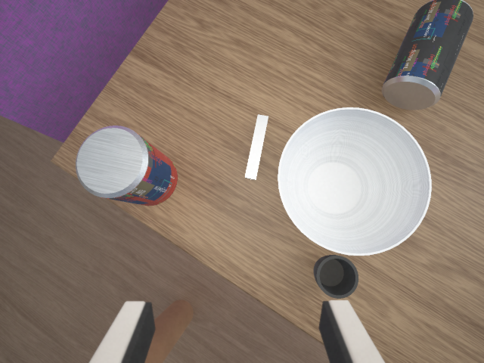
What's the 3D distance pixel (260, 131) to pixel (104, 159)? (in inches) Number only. 8
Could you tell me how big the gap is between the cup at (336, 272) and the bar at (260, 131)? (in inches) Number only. 5
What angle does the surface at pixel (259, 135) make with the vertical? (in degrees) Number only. 90
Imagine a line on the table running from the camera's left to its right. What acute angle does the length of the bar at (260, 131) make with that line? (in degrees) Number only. 78
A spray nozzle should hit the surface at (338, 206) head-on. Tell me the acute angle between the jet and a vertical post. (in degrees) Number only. 0
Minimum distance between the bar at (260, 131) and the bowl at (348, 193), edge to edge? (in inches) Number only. 2
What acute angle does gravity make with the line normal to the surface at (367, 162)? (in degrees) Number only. 50
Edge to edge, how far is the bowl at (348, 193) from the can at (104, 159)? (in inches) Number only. 5
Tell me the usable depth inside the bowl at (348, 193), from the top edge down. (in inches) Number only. 3
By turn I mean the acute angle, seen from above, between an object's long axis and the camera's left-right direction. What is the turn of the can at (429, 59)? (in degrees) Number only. 63
